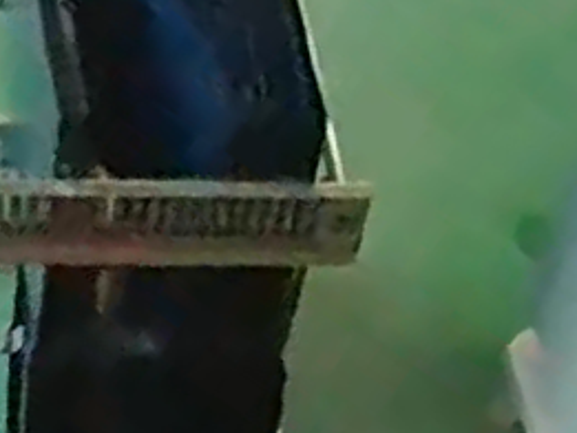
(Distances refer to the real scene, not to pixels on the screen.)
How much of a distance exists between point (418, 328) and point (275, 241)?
0.70 meters

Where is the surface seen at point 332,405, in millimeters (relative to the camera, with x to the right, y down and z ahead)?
(55, 246, 1746)

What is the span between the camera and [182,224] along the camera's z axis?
1.09 m

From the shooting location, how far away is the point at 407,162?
1893 millimetres

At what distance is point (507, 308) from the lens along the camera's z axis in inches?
71.26

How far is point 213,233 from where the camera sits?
3.610 feet

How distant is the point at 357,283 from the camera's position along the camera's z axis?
1.77 meters

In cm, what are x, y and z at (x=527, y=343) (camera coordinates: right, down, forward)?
(31.6, 17.1, 183.8)

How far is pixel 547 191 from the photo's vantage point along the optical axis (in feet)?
6.57

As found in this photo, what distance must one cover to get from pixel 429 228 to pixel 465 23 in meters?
0.70

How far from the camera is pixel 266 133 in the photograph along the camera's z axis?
1.11 meters

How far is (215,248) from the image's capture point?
1.11 metres

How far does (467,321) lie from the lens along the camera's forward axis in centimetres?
179.2

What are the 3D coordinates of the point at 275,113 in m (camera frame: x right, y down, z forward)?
(-0.012, -0.086, 1.114)
